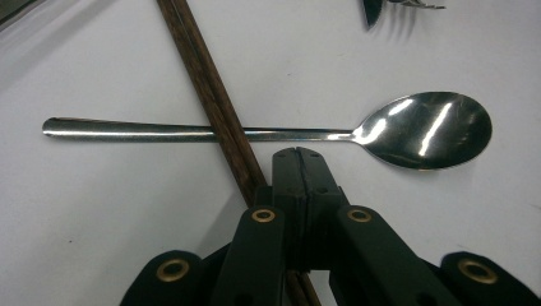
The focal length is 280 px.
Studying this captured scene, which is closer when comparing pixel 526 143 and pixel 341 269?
pixel 341 269

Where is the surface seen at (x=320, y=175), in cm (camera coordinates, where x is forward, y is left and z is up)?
(8.4, -1.5, -0.7)

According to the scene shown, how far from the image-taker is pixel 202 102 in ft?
0.420

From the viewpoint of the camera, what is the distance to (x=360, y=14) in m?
0.161

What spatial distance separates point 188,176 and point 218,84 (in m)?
0.046

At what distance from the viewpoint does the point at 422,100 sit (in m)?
0.119

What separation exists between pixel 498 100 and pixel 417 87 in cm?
4.3

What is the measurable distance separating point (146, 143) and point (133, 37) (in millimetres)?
63

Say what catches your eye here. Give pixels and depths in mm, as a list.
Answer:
- spoon (422, 131): 116 mm
- chopstick (211, 96): 128 mm

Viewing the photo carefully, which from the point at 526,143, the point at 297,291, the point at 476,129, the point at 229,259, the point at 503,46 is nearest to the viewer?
the point at 229,259

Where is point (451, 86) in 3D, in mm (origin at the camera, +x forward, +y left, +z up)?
(144, -95, 35)

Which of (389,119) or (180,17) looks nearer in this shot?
(389,119)

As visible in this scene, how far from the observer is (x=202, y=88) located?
0.425 feet

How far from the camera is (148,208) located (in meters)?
0.108

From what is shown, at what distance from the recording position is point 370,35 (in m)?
0.155

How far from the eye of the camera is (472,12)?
169mm

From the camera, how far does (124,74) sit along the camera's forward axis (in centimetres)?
13.2

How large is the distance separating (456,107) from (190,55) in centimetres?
12.2
